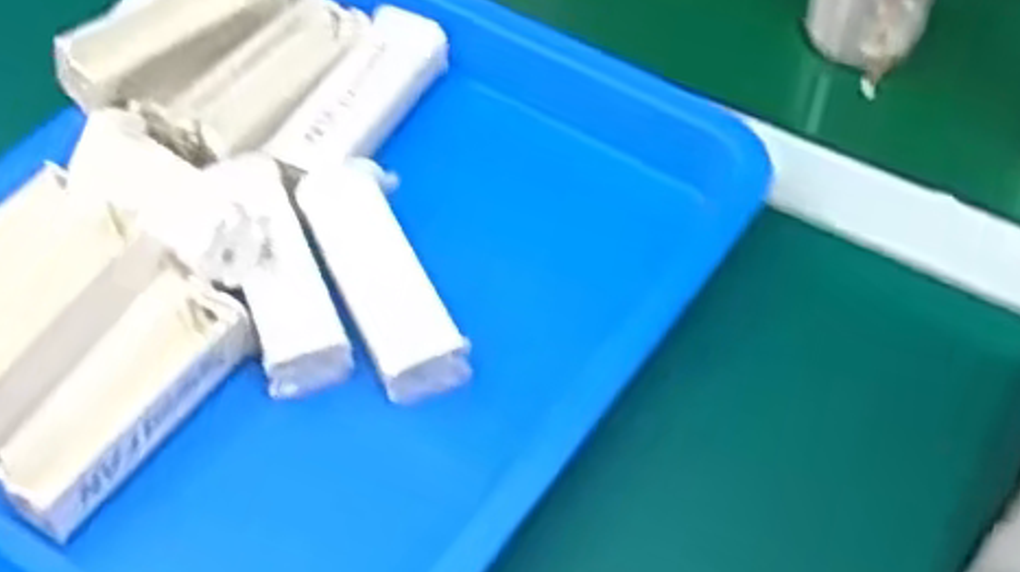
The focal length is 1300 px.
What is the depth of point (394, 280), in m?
0.500
